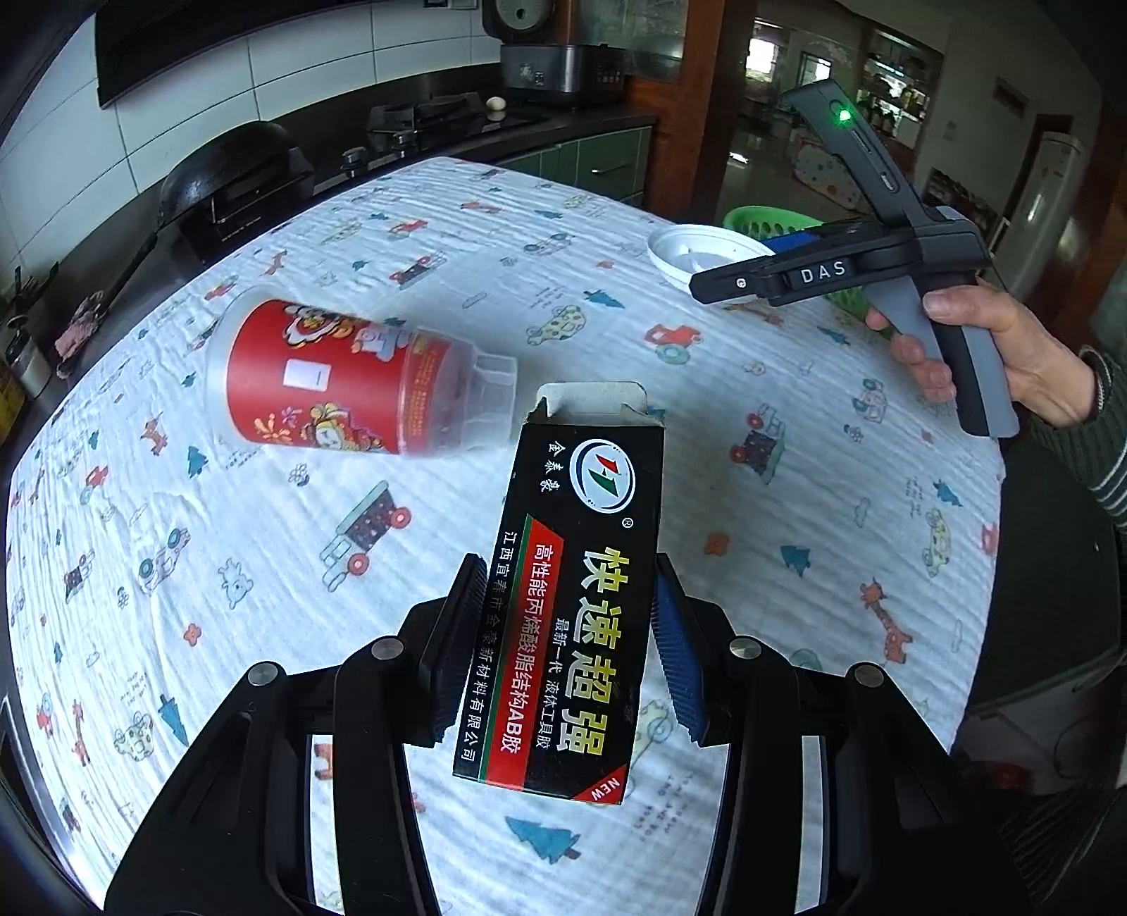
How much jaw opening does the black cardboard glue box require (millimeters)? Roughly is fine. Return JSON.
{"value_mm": 42}
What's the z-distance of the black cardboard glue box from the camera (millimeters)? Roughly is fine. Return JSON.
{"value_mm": 104}
